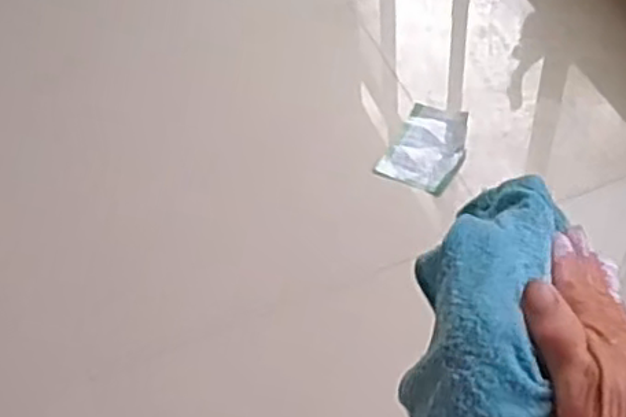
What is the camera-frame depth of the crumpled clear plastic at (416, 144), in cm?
189.7
